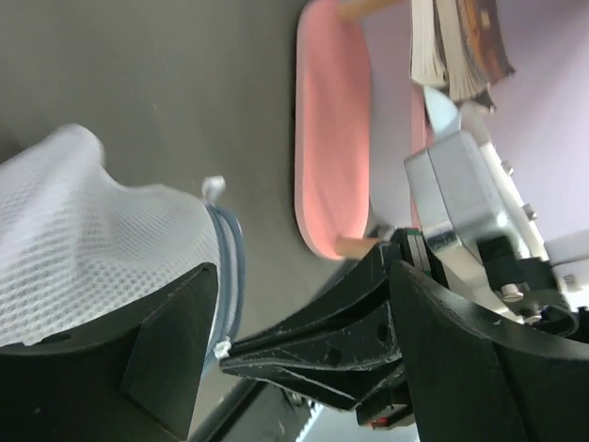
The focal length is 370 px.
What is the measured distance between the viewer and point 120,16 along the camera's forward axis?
0.337m

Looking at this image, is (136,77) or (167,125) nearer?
(136,77)

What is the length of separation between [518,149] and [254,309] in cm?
46.9

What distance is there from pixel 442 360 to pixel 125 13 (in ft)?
1.276

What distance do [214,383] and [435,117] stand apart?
0.385 metres

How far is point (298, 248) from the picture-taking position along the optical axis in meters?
0.536

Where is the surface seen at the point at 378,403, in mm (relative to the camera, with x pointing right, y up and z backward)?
(42, -92, -182)

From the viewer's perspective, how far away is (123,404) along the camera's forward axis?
0.073m

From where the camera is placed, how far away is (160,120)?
0.368 metres

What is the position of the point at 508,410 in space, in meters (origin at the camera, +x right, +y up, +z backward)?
(0.037, -0.032, -0.062)

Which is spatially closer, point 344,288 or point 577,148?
point 344,288

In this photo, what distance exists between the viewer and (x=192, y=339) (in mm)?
115

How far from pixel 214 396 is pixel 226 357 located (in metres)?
0.257

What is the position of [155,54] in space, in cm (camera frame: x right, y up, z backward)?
(-13.7, 16.5, -36.3)

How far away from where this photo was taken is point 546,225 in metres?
0.600

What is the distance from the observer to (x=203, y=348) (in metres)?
0.130

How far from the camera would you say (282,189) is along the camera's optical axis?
509mm

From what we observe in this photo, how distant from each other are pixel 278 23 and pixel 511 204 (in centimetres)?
47.9

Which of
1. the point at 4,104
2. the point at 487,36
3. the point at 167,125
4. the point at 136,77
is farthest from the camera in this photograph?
the point at 487,36

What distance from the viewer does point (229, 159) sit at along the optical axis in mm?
436

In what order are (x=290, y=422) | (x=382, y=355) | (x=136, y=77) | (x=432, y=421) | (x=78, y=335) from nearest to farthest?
(x=78, y=335), (x=432, y=421), (x=382, y=355), (x=136, y=77), (x=290, y=422)

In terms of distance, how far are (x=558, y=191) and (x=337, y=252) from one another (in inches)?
14.28

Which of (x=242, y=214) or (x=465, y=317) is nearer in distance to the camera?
(x=465, y=317)
